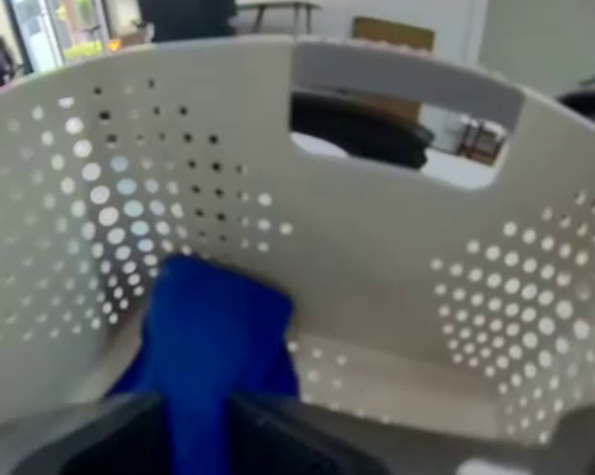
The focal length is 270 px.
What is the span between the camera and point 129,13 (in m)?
1.939

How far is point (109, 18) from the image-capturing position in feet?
6.357

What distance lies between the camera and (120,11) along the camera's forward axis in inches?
75.27

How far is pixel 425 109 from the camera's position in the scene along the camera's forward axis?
86.33 inches

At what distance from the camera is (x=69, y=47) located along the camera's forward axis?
2.080 m
